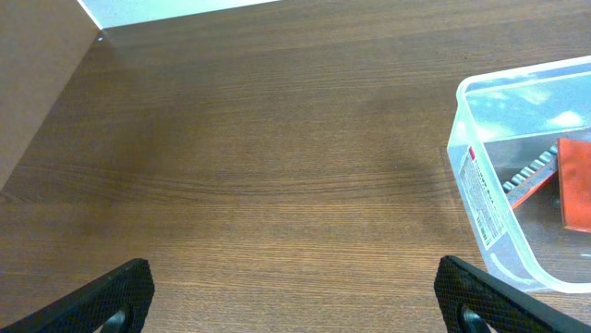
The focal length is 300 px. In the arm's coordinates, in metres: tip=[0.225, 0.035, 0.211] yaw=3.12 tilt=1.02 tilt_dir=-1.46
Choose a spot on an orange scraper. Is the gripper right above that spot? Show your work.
Orange scraper: at (573, 148)
Where the gripper would land: (341, 324)
Error right in the image ≈ 0.243 m
Error up in the image ≈ 0.151 m
Image right, in the arm's axes = (cos(yaw), sin(yaw)) = (cos(3.12), sin(3.12)) = (-1.000, 0.022)
Image up, in the arm's axes = (-sin(yaw), cos(yaw)) = (-0.022, -1.000)
Move = error right · image right + error up · image up = 0.243 · (-1.000, 0.022) + 0.151 · (-0.022, -1.000) = (-0.246, -0.146) m
Goal = tip + move = (0.225, 0.035) + (-0.246, -0.146) = (-0.021, -0.111) m
Length of the move = √((-0.246)² + (-0.146)²) = 0.286 m
Lined up (within 0.02 m)? 0.286 ≥ 0.02, so no
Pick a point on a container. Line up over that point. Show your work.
Container: at (524, 105)
Where the gripper would land: (341, 324)
Error right in the image ≈ 0.199 m
Error up in the image ≈ 0.188 m
Image right, in the arm's axes = (cos(yaw), sin(yaw)) = (cos(3.12), sin(3.12)) = (-1.000, 0.022)
Image up, in the arm's axes = (-sin(yaw), cos(yaw)) = (-0.022, -1.000)
Move = error right · image right + error up · image up = 0.199 · (-1.000, 0.022) + 0.188 · (-0.022, -1.000) = (-0.203, -0.184) m
Goal = tip + move = (0.225, 0.035) + (-0.203, -0.184) = (0.022, -0.149) m
Length of the move = √((-0.203)² + (-0.184)²) = 0.274 m
Lined up before the move (within 0.02 m)? 0.274 ≥ 0.02, so no
